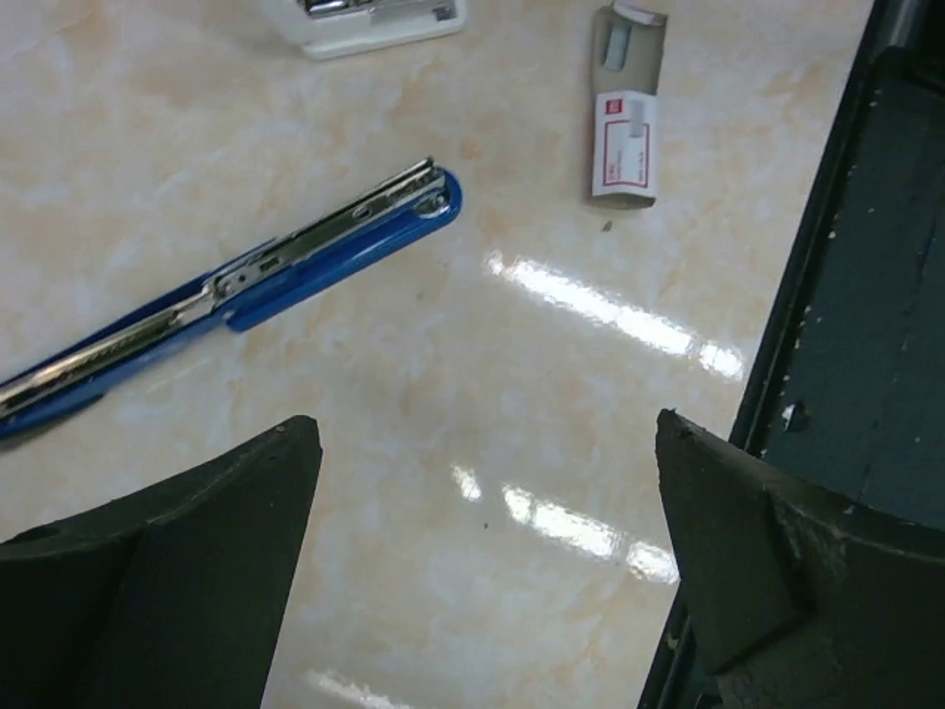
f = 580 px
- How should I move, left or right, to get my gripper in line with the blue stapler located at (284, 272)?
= left
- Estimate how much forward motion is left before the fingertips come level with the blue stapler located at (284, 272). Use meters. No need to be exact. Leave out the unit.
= 0.14
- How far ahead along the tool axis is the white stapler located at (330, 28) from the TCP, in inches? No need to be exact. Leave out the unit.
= 11
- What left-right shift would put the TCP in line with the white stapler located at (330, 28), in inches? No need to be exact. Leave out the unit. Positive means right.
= -4
